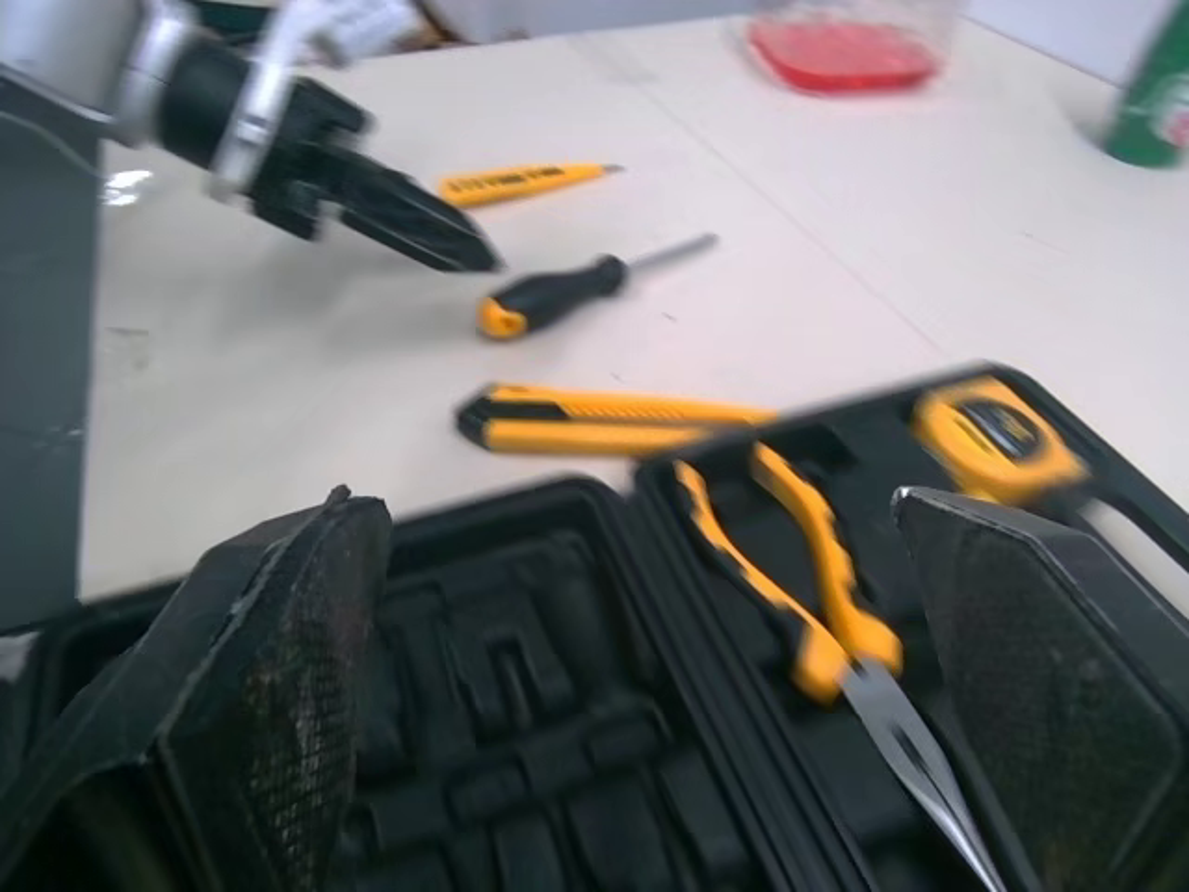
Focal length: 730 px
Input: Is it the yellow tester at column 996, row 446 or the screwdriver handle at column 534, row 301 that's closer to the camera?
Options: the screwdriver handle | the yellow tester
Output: the yellow tester
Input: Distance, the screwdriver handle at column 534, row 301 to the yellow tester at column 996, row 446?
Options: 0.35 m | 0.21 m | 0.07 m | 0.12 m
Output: 0.21 m
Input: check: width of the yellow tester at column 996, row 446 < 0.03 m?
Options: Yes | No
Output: No
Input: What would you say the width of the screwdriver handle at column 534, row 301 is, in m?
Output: 0.02 m
